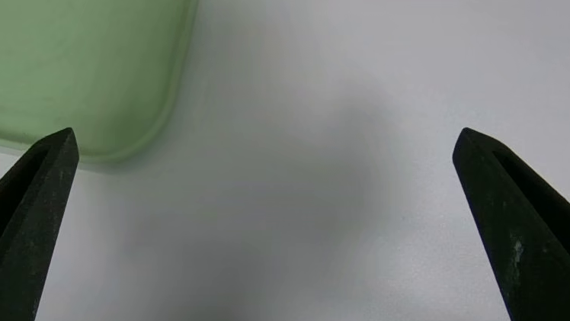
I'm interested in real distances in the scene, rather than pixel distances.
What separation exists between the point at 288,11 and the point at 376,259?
11.2 cm

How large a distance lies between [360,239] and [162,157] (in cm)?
9.1

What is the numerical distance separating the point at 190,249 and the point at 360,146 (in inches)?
3.30

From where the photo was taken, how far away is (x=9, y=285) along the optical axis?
0.075 meters

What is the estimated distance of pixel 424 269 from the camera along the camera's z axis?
0.673 ft

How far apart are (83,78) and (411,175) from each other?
150 millimetres

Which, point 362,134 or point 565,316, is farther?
point 362,134

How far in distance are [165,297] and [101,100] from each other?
0.092 meters

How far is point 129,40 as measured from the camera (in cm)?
21.9

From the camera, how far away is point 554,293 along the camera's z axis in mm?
86

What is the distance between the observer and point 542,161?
21.0 centimetres

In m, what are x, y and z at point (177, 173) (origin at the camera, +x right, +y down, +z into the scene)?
(-0.047, 0.006, 0.212)

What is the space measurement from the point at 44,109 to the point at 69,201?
0.146 feet

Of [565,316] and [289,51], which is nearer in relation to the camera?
[565,316]

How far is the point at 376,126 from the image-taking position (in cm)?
21.3

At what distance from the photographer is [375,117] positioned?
21.3 cm

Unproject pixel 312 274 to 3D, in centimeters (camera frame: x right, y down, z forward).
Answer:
(1.1, 4.7, 20.5)

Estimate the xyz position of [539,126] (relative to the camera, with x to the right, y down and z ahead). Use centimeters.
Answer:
(10.1, -1.4, 21.2)

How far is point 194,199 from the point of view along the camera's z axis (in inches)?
8.28

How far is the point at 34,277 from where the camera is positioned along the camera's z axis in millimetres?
87
